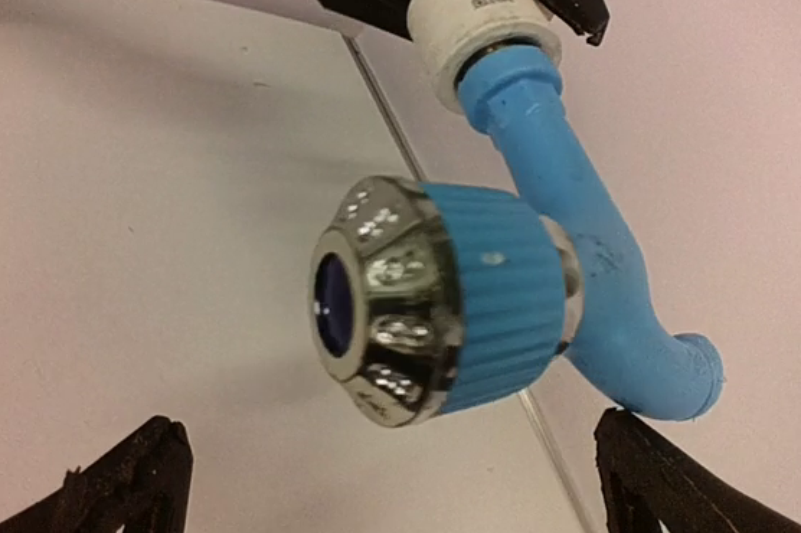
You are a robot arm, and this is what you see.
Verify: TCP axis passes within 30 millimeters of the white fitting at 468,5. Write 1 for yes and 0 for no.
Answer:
0
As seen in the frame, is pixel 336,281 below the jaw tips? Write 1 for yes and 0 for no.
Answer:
0
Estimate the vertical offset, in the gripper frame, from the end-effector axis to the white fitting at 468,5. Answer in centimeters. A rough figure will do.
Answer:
up 8 centimeters
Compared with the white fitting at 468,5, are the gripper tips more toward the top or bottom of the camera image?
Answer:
bottom
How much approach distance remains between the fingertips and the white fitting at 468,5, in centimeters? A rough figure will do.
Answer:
7 centimeters
